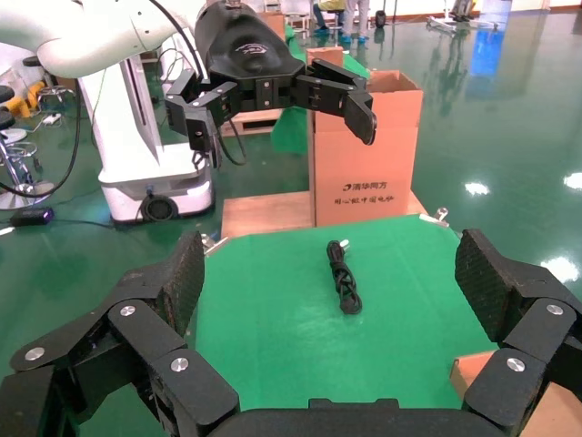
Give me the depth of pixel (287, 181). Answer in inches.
111.0 inches
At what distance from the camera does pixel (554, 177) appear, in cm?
242.6 centimeters
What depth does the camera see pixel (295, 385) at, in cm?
62.5 centimeters
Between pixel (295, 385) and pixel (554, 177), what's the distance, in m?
2.503 meters
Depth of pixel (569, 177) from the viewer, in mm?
2417 millimeters
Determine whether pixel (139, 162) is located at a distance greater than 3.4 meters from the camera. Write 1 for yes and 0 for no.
0
